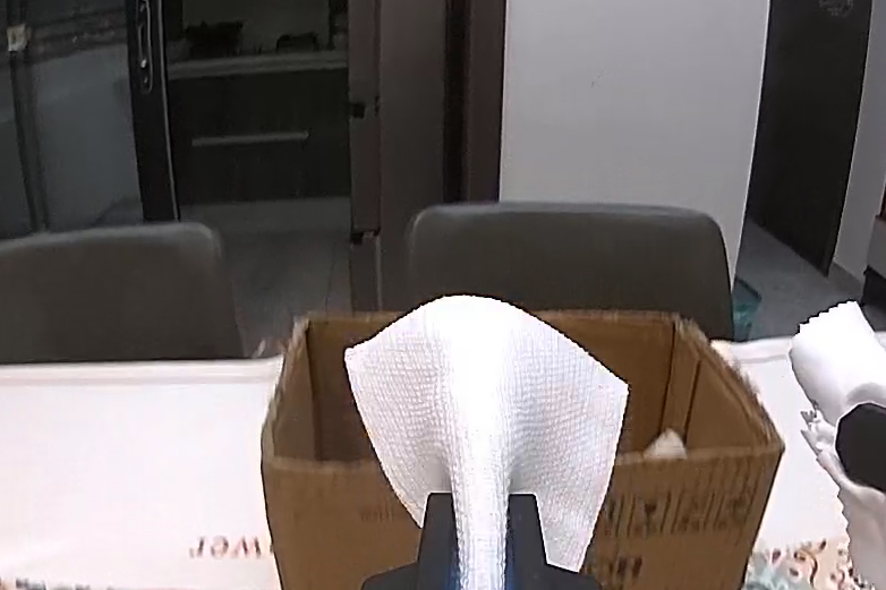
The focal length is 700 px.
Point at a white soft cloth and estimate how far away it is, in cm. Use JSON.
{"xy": [484, 404], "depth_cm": 13.6}
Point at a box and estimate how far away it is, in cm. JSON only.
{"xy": [679, 521], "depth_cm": 29.6}
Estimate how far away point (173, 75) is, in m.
2.937
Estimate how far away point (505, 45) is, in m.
1.312
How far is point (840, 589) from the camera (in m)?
0.399
